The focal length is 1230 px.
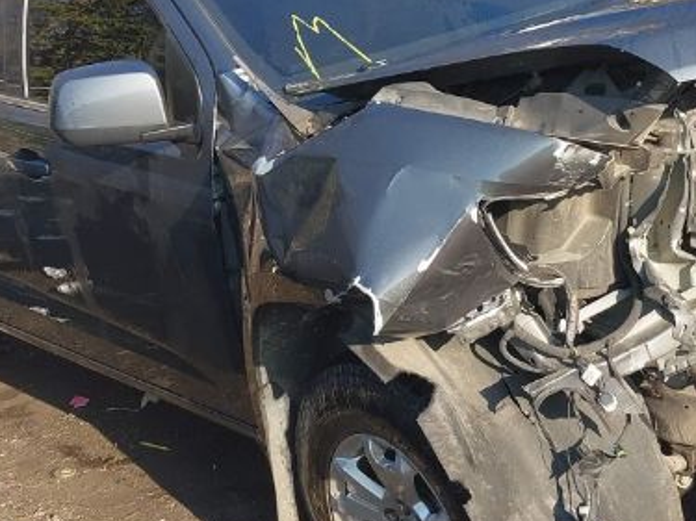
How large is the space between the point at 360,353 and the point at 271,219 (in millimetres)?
362

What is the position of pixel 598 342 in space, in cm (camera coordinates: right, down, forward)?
(57, 19, 275)

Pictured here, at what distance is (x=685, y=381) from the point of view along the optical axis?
289cm

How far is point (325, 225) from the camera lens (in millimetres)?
2612

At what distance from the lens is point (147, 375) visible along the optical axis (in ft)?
13.3

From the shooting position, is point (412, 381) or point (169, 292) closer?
point (412, 381)

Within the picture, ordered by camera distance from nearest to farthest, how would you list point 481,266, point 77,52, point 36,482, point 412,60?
point 481,266 < point 412,60 < point 77,52 < point 36,482

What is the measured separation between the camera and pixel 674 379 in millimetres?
2871

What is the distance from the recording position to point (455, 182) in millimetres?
2516

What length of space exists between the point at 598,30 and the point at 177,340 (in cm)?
165

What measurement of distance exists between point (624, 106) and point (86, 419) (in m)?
3.46

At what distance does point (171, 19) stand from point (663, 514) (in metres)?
1.91

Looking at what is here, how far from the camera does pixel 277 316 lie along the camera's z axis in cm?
316

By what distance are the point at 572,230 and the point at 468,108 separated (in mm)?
393

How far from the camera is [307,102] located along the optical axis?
3.16m

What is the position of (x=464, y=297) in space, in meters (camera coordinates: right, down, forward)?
(0.25, 0.08, 2.56)

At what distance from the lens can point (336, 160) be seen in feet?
8.76

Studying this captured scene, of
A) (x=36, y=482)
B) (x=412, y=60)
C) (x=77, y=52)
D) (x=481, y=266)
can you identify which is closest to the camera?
(x=481, y=266)

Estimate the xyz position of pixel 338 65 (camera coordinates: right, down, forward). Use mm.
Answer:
(-23, -528, 3332)

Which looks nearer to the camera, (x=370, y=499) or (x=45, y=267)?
(x=370, y=499)

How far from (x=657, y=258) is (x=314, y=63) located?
1.08 meters

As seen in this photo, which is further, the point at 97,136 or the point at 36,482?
the point at 36,482

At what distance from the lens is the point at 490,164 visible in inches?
99.6
